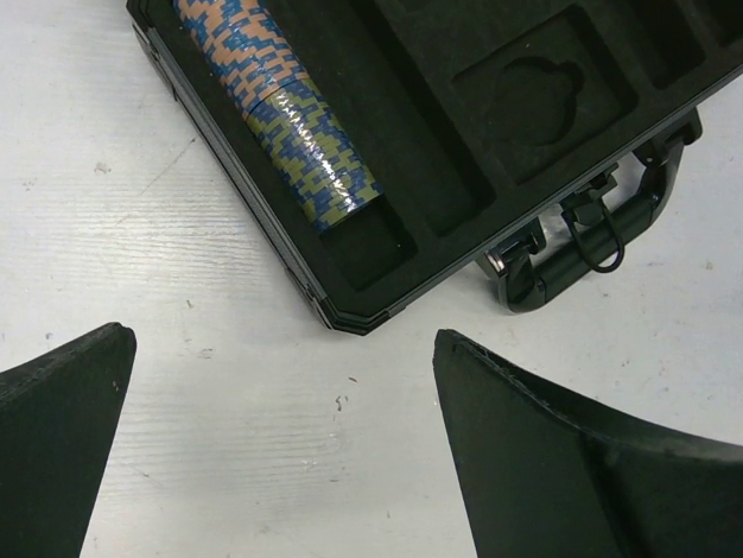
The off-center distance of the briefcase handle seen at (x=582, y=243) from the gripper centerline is 17.1 centimetres to the right.
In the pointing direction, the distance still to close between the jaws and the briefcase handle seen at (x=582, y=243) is 12.7 centimetres.
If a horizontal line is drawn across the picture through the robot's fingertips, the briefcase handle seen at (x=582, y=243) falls above it.
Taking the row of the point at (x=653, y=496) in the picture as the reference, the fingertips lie above it.
